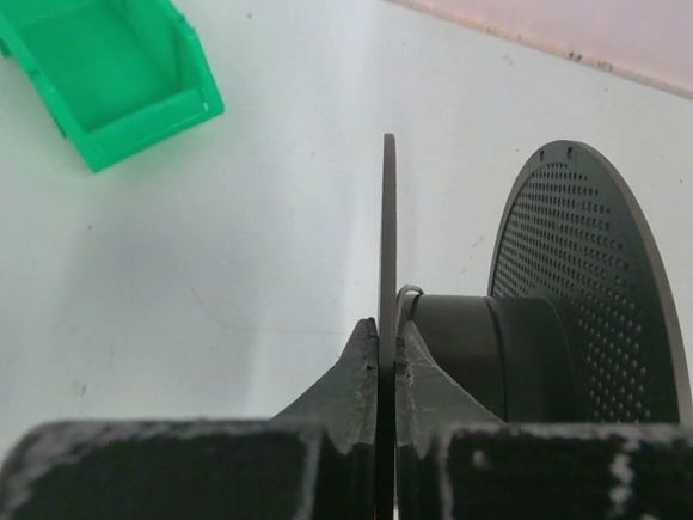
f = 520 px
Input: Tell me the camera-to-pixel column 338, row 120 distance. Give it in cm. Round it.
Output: 52 cm.
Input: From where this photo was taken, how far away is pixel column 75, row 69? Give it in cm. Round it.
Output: Close to 47 cm.
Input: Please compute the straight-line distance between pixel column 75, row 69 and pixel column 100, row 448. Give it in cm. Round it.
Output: 51 cm or so.
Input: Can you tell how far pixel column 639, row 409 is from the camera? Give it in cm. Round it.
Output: Its depth is about 11 cm.
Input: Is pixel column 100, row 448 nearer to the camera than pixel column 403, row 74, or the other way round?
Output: Looks like pixel column 100, row 448.
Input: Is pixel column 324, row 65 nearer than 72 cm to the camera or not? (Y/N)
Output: Y
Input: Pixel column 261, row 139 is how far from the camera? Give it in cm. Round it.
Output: About 49 cm from the camera.
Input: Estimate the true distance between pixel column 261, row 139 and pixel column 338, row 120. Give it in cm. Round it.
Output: Just about 8 cm.
